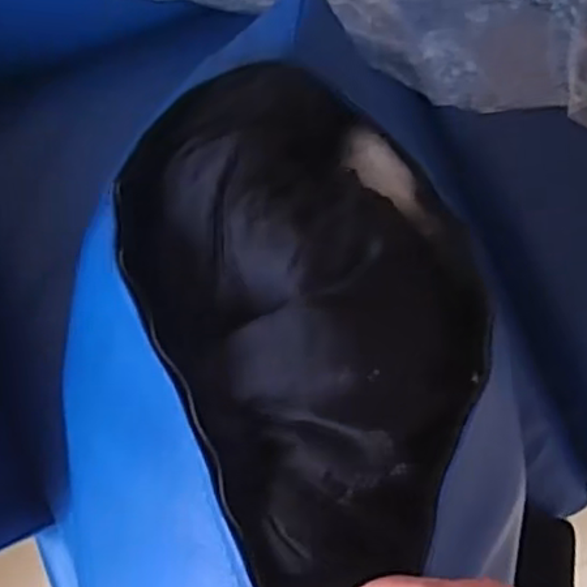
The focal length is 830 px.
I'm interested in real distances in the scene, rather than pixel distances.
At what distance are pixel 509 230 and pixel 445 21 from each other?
0.232 meters

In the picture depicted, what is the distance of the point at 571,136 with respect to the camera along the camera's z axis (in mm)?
841

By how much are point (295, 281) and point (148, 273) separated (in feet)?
0.260

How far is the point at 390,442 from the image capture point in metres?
0.374

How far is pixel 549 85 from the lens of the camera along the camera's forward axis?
2.748 feet

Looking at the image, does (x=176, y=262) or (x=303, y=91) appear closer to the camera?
(x=176, y=262)

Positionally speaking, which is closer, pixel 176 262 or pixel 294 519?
pixel 294 519

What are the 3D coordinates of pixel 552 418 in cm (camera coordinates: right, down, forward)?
(26.2, 12.6, 82.4)

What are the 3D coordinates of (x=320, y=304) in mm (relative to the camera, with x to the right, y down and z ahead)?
(13, 5, 387)

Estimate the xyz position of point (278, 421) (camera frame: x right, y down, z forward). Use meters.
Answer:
(-0.007, 0.060, 0.388)

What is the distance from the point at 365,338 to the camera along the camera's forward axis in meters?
0.384

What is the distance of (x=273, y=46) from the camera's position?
1.821 feet

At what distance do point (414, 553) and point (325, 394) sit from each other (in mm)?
81

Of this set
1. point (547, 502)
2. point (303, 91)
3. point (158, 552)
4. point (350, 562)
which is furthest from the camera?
point (547, 502)

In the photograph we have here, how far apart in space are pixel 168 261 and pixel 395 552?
0.181 metres

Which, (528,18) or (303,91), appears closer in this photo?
(303,91)

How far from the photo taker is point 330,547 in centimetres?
37.1

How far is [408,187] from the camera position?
1.537 ft

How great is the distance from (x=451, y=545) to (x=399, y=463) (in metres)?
0.047

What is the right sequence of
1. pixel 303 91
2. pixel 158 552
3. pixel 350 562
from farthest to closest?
pixel 303 91, pixel 158 552, pixel 350 562

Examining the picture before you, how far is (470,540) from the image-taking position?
389mm

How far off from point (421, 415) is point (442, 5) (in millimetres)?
623

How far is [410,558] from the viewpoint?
1.198ft
